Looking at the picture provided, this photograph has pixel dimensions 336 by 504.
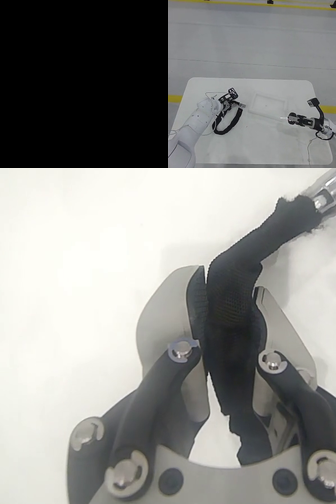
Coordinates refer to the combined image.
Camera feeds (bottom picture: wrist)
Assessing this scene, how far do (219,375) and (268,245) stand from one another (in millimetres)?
60

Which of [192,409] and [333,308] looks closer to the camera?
[192,409]

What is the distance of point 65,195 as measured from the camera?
0.550ft

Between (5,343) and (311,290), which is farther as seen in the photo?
(5,343)

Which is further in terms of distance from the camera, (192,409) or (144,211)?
(144,211)

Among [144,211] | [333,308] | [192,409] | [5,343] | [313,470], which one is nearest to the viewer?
[313,470]

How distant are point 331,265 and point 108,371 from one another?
14.5 cm

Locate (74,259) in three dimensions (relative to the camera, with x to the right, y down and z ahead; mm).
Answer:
(-57, -47, 175)

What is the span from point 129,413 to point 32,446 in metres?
0.18

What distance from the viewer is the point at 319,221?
10.2 cm

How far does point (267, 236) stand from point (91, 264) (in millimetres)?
111

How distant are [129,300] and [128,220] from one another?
46mm

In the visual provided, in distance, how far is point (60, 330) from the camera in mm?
193

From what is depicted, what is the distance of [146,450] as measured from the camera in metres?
0.07

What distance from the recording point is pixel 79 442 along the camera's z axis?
0.08 meters

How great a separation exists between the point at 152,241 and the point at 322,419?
4.86 inches

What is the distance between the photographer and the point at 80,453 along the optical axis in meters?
0.08

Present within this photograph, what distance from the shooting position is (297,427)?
0.07 m

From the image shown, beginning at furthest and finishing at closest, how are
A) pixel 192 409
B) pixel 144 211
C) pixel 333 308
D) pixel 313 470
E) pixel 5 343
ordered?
pixel 5 343
pixel 144 211
pixel 333 308
pixel 192 409
pixel 313 470

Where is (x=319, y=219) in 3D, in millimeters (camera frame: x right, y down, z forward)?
(65, -50, 101)

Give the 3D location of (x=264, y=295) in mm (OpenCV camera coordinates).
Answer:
(42, -18, 114)

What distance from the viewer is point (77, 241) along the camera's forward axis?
0.17 meters

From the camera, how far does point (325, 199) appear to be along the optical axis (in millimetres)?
97
